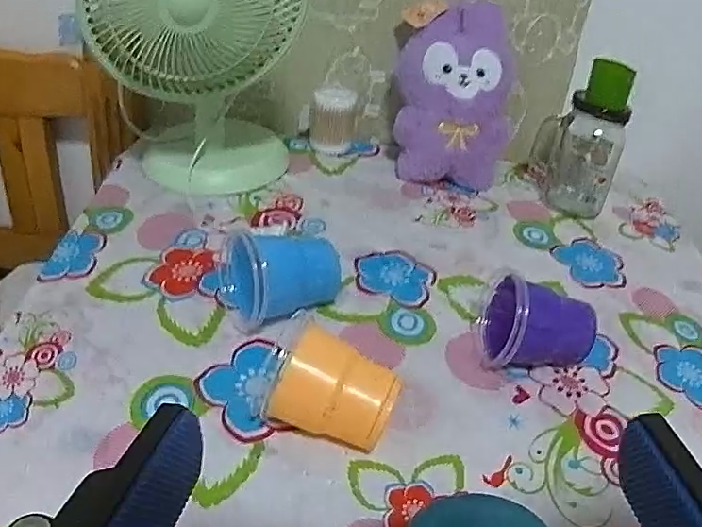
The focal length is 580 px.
Relative to the blue cup seen at x=281, y=275, does the purple plush toy belong to the background or the foreground of the shot?
=> The background
If the robot exchanged the positions of the blue cup seen at x=281, y=275 and the purple plush toy, would the blue cup seen at x=281, y=275 appear on the left or right of the purple plush toy?
=> Right
If the image were mirrored left-to-right, which side would the purple cup seen at x=537, y=322 be on relative to the orange cup seen at x=333, y=388, right or left?
=> Left
If only the right half of the picture were blacked out, would the green cap seen at x=610, y=86 be mostly blacked out too?
=> Yes
If a cloth is pulled across the picture starting from the right edge, which gets covered first: the orange cup seen at x=333, y=388 or the purple plush toy?
=> The purple plush toy
If the green desk fan were spun around to face directly away from the green cap seen at x=610, y=86, which side of the picture would it be facing, left or right?
=> Left
